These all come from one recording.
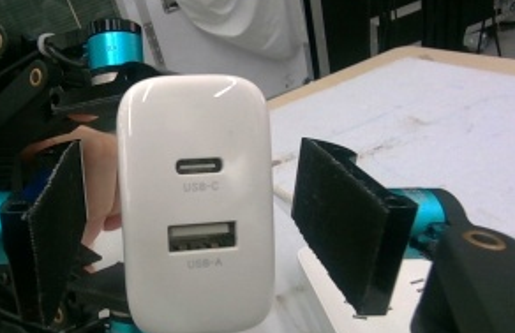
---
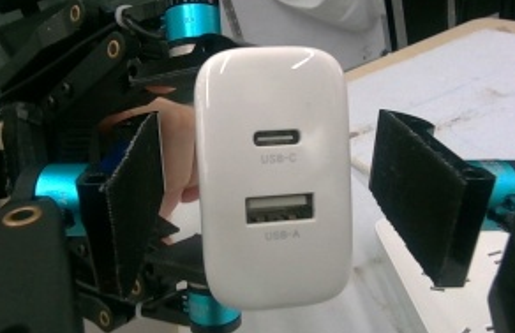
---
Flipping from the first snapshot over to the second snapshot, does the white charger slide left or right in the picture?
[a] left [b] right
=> b
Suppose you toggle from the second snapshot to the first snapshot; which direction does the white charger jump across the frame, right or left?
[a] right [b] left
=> b
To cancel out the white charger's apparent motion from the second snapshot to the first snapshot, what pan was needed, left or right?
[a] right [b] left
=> b
